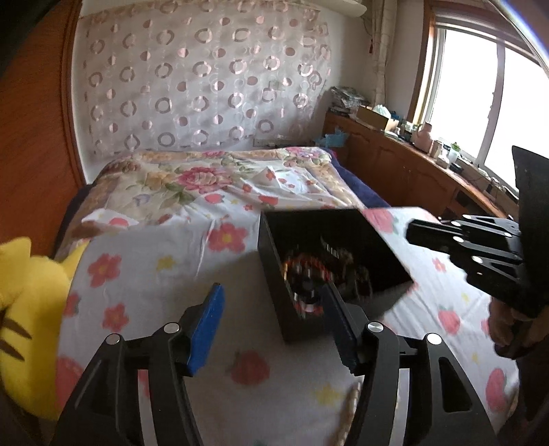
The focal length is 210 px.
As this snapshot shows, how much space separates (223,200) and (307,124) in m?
1.56

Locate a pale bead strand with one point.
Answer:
[349,408]

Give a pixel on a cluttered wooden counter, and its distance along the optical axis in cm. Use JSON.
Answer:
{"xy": [412, 151], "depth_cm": 115.8}

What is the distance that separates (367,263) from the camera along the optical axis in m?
0.23

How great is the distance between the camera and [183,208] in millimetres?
726

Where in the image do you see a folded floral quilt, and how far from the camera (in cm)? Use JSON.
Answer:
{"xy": [213, 175], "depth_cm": 94.7}

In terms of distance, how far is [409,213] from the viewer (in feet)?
1.26

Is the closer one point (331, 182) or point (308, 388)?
point (308, 388)

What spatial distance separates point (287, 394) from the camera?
136mm

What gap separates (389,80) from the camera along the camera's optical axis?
1.43 m

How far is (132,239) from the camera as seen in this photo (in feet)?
0.78

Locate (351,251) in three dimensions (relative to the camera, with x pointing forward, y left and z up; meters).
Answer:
(0.260, -0.100, -0.023)

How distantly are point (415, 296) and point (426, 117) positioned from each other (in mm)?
2025

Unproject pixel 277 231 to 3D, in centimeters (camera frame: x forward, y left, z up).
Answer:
(23.6, -0.4, 0.2)

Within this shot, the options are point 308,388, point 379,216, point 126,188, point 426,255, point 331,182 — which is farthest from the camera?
point 331,182

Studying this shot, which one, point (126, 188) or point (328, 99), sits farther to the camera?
point (328, 99)

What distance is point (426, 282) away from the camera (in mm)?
243

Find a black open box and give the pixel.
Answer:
(329, 239)

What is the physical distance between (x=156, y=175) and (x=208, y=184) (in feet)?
0.90

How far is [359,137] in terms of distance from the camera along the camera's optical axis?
1601 mm

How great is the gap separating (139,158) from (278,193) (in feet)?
2.59

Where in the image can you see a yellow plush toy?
[24, 302]
